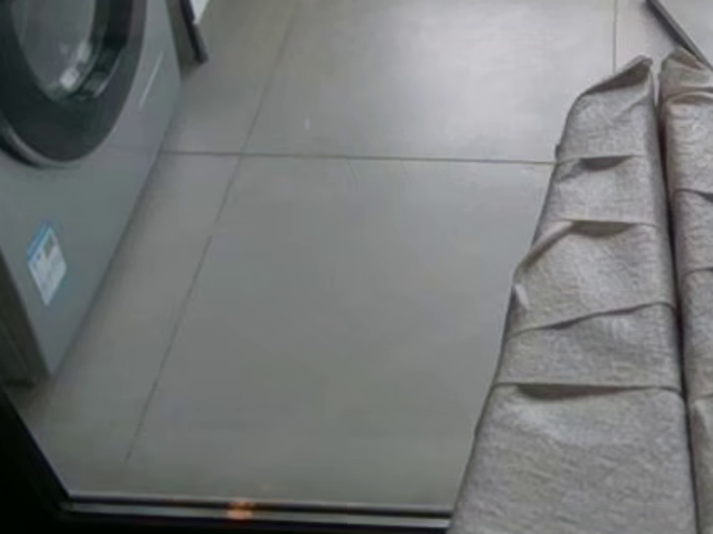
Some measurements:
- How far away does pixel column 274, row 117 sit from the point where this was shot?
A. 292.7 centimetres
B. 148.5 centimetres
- B
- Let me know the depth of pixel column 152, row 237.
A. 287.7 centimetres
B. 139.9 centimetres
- B
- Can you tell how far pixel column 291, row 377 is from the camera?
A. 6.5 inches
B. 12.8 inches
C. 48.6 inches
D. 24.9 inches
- C
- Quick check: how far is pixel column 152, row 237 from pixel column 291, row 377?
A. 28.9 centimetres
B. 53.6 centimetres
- A
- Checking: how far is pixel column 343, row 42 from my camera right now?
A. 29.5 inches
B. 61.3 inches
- B
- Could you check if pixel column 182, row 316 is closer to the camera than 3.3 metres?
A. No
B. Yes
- B
